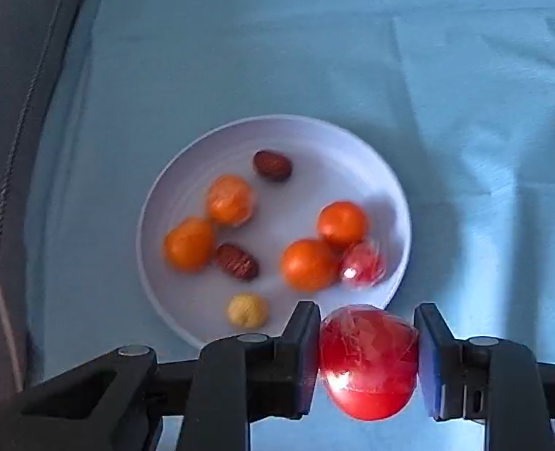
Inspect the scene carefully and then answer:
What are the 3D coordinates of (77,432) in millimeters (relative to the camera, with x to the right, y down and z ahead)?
(-30, 30, 71)

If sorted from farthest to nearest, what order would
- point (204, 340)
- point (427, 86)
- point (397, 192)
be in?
1. point (427, 86)
2. point (397, 192)
3. point (204, 340)

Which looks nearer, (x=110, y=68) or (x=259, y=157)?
(x=259, y=157)

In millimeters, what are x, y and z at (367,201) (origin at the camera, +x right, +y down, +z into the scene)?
(65, -17, 389)

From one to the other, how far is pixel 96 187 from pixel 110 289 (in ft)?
0.290

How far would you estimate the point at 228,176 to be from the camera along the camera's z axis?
1.267 ft

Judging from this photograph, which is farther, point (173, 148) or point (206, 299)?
point (173, 148)

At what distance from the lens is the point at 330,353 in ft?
0.439

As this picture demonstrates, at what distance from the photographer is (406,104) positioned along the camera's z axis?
0.440m

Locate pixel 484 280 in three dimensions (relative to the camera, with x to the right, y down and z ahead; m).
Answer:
(0.140, 0.039, 0.353)

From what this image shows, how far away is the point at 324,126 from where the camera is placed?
0.406m

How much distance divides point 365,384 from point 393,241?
0.248 m

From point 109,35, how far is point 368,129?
0.275 m

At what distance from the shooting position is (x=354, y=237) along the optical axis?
0.363 meters

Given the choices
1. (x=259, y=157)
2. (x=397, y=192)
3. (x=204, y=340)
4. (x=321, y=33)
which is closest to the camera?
(x=204, y=340)

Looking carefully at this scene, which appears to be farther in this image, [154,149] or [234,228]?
[154,149]

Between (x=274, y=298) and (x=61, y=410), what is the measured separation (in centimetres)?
28.7

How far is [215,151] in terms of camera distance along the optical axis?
41.2 cm

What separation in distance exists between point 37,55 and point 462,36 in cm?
39.9

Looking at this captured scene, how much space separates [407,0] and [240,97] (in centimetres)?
19.5

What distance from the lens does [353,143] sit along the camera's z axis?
398 millimetres

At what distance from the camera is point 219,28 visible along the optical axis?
0.497 metres

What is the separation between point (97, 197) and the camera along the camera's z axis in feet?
1.347
